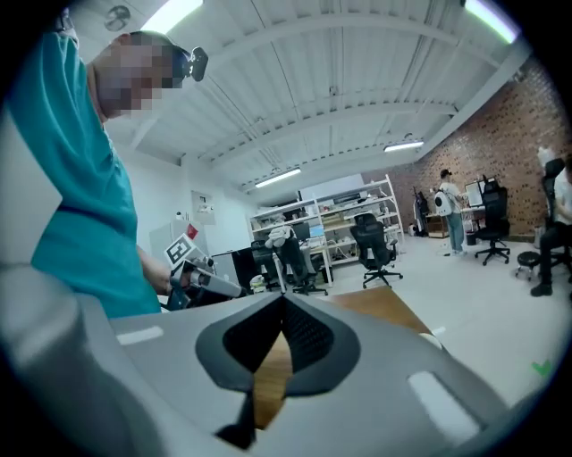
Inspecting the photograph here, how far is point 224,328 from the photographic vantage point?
0.052m

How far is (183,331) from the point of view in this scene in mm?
44

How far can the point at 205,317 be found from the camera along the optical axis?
58mm

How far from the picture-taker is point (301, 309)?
0.077 metres

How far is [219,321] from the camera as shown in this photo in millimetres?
56

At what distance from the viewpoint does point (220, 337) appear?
0.047 m

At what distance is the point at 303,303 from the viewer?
0.081 meters

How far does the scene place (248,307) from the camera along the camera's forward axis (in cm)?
7.3

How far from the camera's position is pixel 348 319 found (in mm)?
61
